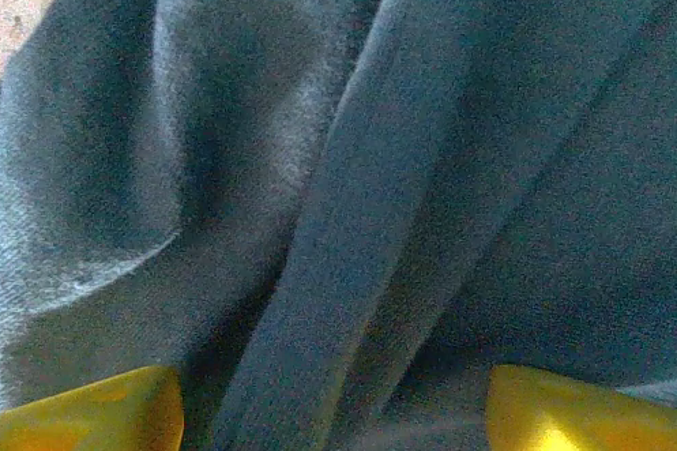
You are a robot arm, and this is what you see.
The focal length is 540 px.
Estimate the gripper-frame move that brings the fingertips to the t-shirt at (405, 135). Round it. 1 cm to the right, 5 cm up, 0 cm forward.
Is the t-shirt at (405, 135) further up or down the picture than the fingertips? Up.
